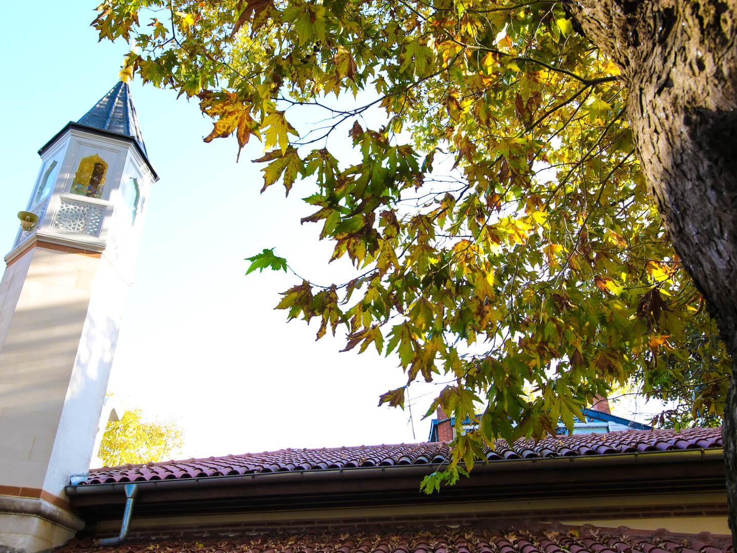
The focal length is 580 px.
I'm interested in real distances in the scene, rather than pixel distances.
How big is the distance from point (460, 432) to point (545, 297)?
120 centimetres

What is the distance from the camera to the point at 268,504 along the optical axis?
648 cm

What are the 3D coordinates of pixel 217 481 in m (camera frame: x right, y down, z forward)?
(-1.68, 2.28, 6.32)

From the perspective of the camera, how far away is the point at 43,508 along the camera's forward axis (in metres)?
6.21

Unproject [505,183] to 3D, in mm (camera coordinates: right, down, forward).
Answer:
(984, -671, 4265)

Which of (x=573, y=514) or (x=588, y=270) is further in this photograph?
(x=573, y=514)

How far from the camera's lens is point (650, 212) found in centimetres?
621

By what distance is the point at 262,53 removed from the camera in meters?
7.54

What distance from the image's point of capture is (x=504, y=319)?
159 inches

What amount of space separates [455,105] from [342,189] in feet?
5.15

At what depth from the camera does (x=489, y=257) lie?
168 inches

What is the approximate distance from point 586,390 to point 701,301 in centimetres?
98

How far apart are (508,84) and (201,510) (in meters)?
5.56

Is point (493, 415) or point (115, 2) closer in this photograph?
point (493, 415)

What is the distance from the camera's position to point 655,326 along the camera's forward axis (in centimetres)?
371

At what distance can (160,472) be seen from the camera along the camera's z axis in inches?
265

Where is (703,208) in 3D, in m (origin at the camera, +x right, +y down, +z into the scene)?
(0.92, -0.19, 1.68)

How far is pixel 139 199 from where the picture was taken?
31.7 ft

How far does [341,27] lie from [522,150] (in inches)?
58.6

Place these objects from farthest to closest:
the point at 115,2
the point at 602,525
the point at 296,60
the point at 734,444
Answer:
the point at 602,525 > the point at 115,2 > the point at 296,60 > the point at 734,444

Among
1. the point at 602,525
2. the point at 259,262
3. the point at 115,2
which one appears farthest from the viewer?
the point at 602,525

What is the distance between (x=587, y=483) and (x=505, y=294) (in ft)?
9.29
